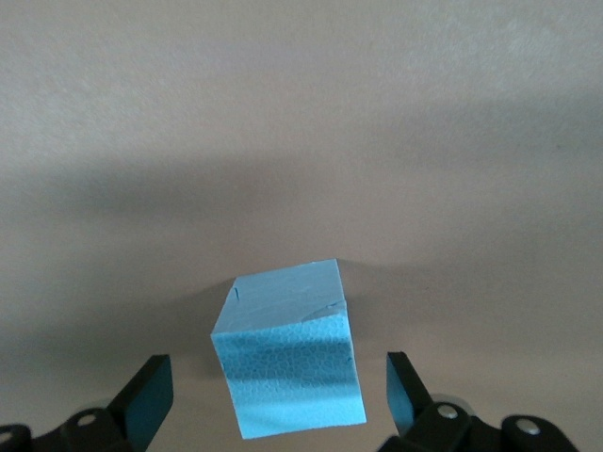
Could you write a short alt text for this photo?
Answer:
A light blue block between the open black jaws of a gripper on a plain grey-beige surface.
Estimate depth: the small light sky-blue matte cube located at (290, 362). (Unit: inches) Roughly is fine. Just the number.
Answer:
6
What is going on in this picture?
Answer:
A light blue foam-like block sits on a plain greyish surface between the two open black fingers of a gripper, with soft shadows spreading around it.
